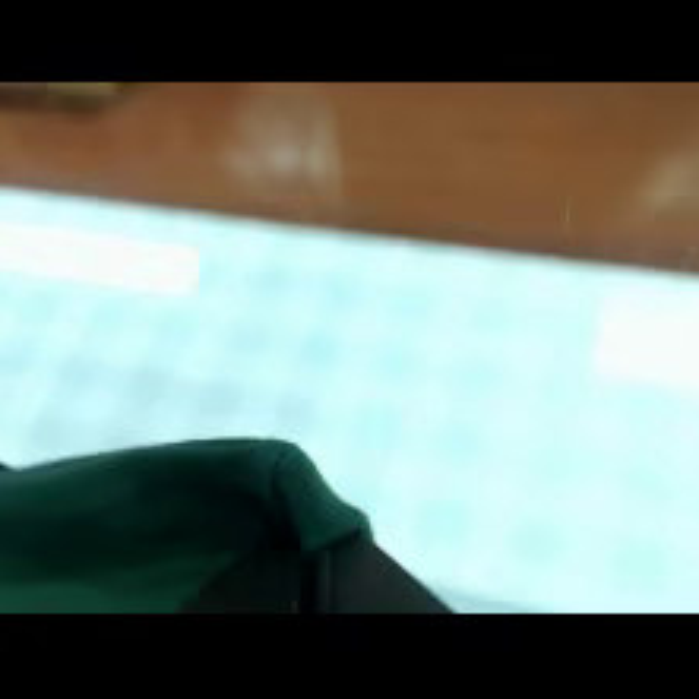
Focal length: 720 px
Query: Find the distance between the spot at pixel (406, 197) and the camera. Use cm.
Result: 83.3 centimeters
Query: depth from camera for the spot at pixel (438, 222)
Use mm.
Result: 809 millimeters
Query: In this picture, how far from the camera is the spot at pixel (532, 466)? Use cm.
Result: 64.4 centimeters
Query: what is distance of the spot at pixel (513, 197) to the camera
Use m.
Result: 0.822 meters
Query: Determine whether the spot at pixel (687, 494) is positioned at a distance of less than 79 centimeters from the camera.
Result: yes
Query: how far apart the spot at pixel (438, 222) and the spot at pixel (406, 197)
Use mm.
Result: 52 millimeters
